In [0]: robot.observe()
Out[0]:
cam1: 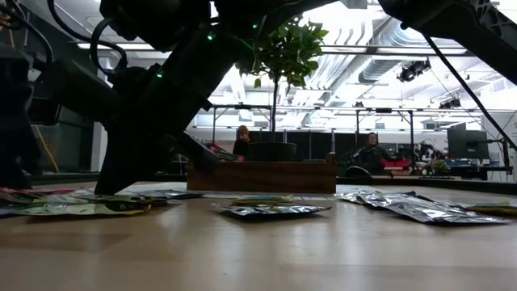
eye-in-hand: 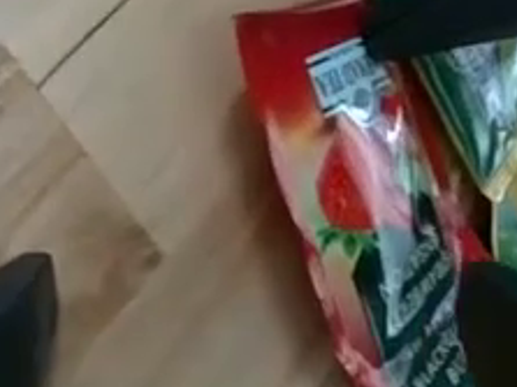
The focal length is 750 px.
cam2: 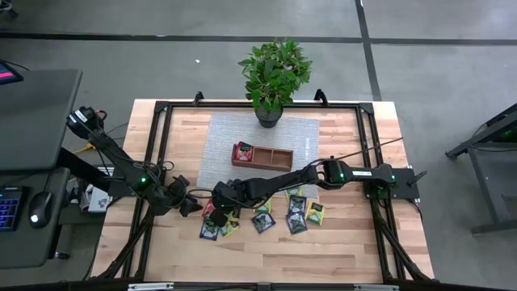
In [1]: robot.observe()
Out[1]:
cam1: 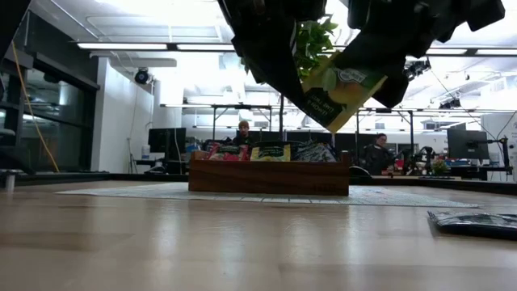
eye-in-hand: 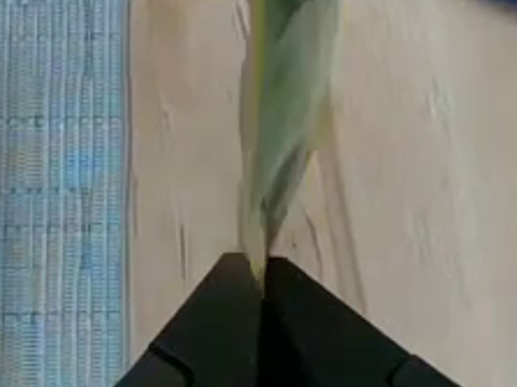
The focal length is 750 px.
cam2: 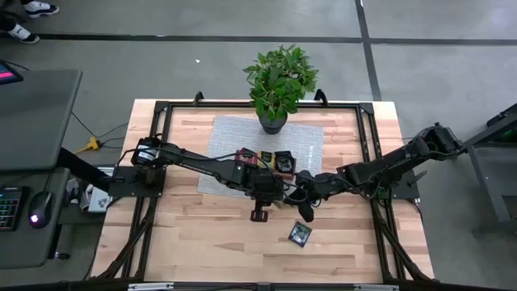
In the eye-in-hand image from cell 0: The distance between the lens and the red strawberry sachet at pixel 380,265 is 6 inches.
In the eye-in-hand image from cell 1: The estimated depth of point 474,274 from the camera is 9 inches.
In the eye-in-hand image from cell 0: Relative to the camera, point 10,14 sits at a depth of 4 inches.
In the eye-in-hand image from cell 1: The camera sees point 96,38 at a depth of 9 inches.
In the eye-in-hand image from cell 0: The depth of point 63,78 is 4 inches.
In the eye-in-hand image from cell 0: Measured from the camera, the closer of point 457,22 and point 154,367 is point 154,367.
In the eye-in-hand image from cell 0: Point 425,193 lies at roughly 7 inches from the camera.
